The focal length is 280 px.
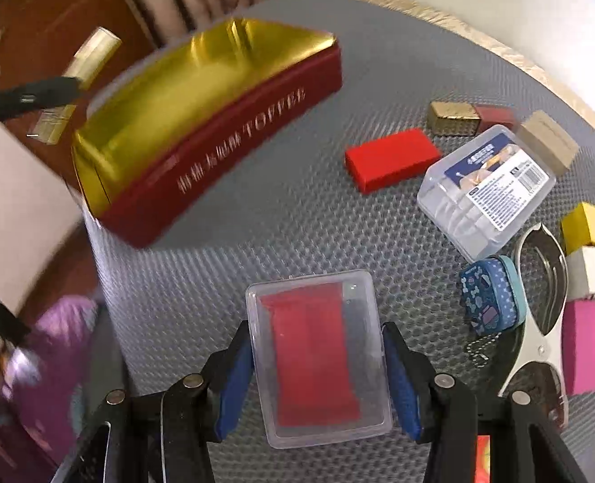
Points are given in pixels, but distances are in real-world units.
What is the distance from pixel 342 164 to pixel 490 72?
0.739 ft

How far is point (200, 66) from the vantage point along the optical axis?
10.56 inches

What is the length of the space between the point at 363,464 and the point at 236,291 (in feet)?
0.397

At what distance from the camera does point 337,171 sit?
0.179 m

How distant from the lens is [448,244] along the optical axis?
145 mm

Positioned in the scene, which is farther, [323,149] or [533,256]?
[323,149]

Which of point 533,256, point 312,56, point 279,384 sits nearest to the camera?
point 279,384

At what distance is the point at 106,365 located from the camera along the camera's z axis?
7.63 inches

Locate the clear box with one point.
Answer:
[315,356]

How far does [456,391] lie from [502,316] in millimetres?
61

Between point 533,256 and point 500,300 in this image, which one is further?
point 533,256

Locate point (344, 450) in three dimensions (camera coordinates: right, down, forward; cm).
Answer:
(2.2, 10.7, 11.0)

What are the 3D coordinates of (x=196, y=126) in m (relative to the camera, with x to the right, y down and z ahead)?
(-0.065, -0.073, 0.155)

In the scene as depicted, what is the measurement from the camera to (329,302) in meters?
0.110

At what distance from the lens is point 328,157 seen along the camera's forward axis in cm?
18.5

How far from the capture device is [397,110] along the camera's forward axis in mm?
194

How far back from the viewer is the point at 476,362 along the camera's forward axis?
113 millimetres

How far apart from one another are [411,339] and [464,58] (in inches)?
11.99
